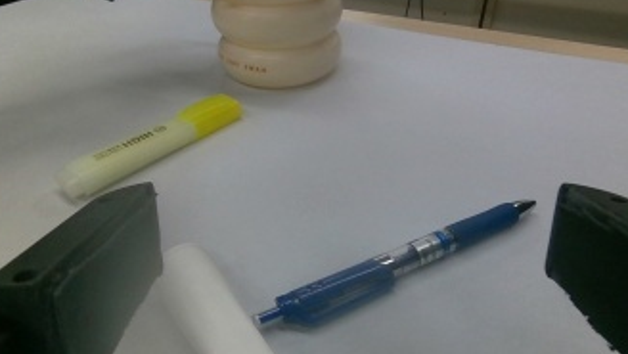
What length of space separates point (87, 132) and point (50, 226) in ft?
0.307

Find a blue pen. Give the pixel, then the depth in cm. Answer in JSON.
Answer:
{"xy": [389, 266], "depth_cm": 17.9}

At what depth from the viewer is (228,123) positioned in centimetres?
28.8

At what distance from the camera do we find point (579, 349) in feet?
0.511

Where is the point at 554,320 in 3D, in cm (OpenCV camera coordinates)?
(9.6, 5.7, 16.5)

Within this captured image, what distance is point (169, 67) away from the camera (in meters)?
0.365

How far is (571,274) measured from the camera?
8.1 cm

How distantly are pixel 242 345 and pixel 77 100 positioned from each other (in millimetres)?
264

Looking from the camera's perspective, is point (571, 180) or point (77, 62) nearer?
point (571, 180)

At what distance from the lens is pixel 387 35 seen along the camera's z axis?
1.353 ft

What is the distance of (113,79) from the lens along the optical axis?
1.146ft

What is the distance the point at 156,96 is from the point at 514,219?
10.45 inches

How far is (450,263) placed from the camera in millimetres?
189

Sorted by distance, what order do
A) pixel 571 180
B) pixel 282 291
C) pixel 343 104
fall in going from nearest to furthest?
pixel 282 291
pixel 571 180
pixel 343 104

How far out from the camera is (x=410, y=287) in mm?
179

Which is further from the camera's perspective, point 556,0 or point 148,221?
point 556,0

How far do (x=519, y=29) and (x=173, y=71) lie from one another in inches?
53.74

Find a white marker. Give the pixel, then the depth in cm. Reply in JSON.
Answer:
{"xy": [219, 324], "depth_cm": 15.2}

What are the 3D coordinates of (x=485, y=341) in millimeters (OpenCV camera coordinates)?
(66, 63, 159)
